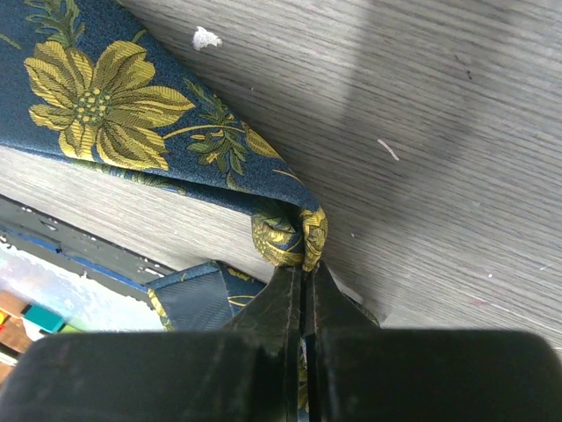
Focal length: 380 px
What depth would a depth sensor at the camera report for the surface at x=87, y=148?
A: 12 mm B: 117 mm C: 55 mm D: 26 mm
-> B
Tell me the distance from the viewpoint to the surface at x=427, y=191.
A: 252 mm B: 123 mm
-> B
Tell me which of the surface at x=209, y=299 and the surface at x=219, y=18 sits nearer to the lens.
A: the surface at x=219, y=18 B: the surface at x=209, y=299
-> A
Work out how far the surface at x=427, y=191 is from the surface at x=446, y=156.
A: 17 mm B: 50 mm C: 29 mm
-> A
